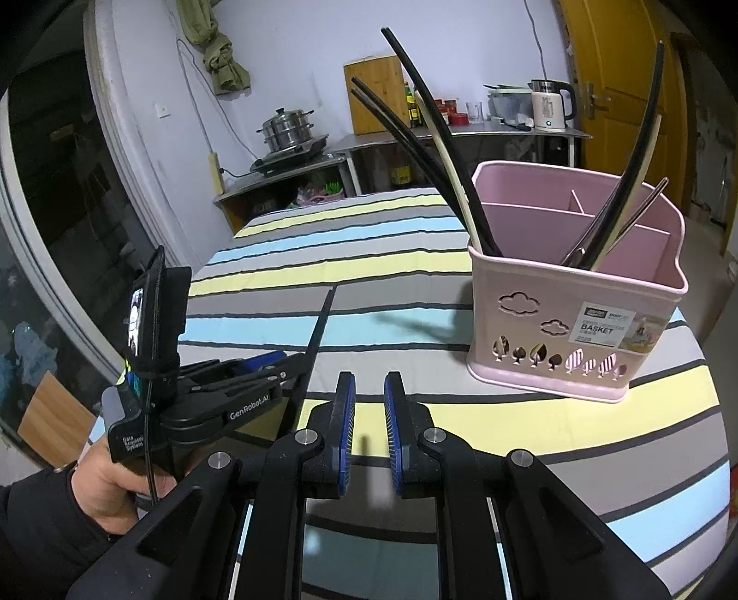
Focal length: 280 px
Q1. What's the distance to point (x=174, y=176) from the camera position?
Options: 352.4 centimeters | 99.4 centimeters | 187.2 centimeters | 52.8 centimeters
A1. 99.4 centimeters

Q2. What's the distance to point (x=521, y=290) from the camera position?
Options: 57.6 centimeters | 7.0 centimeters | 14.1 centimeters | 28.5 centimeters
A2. 14.1 centimeters

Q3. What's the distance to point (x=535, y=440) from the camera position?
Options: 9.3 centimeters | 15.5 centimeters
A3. 15.5 centimeters

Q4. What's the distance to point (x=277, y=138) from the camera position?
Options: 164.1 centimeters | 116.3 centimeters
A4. 116.3 centimeters

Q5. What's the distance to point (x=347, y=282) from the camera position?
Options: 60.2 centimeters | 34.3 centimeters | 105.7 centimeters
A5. 34.3 centimeters

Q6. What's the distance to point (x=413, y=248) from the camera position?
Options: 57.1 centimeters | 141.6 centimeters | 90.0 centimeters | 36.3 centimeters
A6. 36.3 centimeters

